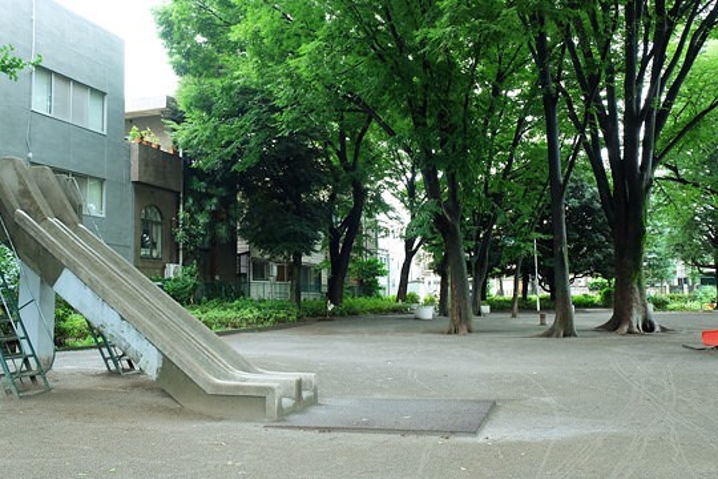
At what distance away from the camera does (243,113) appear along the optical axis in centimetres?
2943

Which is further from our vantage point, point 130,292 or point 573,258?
point 573,258

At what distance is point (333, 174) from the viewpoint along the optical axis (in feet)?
108

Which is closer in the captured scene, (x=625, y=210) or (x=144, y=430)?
(x=144, y=430)

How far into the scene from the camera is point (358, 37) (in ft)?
66.0

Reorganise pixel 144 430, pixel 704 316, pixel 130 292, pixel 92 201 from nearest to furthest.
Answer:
pixel 144 430 → pixel 130 292 → pixel 92 201 → pixel 704 316

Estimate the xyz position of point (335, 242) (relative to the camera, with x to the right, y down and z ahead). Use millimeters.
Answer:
(-1204, 166, 36849)

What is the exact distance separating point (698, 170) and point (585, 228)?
51.1 feet

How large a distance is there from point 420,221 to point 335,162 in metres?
12.5

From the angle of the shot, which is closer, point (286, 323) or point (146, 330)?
point (146, 330)

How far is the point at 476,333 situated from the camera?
81.5 ft

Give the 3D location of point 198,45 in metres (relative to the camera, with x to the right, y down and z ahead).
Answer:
(-6.90, -8.33, 30.38)

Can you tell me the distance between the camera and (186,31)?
29.9 m

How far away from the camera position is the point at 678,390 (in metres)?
10.4

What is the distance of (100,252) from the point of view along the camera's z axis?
10.3m

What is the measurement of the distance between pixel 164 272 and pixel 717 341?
23.7 metres

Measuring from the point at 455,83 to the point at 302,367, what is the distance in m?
11.4

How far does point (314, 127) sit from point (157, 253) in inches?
384

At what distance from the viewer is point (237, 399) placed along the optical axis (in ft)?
26.2

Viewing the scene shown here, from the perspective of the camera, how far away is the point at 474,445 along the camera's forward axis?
6.74 meters

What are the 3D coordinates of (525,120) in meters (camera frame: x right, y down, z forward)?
(6.71, -4.80, 28.91)

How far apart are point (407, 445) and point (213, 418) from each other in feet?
7.89

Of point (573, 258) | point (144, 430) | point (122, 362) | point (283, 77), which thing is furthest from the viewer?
point (573, 258)
